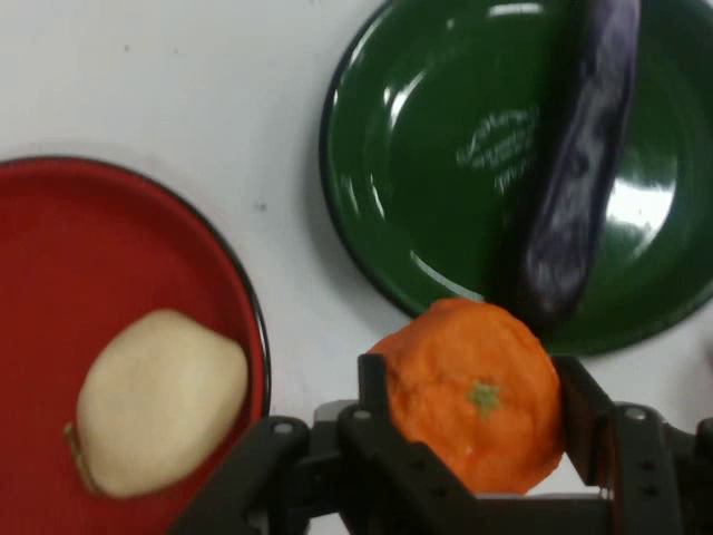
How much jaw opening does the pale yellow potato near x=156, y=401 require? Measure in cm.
~7 centimeters
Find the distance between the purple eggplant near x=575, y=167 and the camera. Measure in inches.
~13 inches
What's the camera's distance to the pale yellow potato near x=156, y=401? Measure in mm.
~294 millimeters
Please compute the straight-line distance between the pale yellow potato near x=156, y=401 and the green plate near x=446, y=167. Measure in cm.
~19 centimeters
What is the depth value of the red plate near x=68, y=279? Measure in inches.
~15 inches
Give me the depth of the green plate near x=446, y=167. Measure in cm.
~36 centimeters
